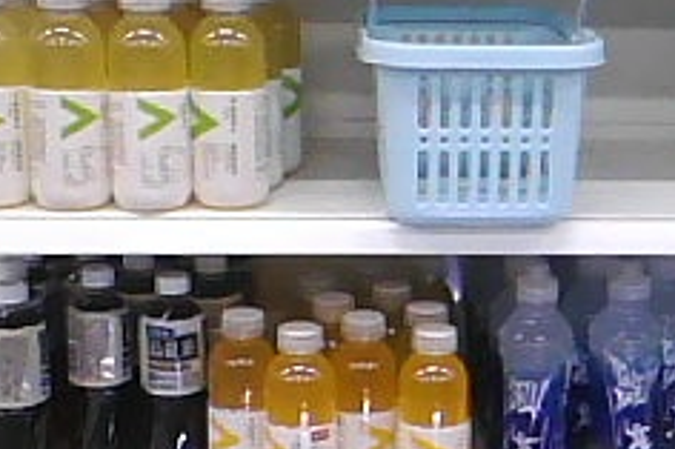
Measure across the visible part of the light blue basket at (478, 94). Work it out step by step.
True span ≈ 13.8 cm
Opposite edges: (378, 94), (582, 94)
Span in pixels = 582 − 378 = 204 px
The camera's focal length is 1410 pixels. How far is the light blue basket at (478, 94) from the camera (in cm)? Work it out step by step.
Depth = focal length × true span ÷ span in pixels = 1410 × 13.8 ÷ 204 = 95.4 cm
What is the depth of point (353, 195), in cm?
106.5
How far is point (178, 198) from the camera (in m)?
1.01
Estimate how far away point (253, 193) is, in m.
1.02
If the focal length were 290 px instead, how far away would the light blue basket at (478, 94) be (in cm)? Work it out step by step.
Depth = focal length × true span ÷ span in pixels = 290 × 13.8 ÷ 204 = 19.6 cm
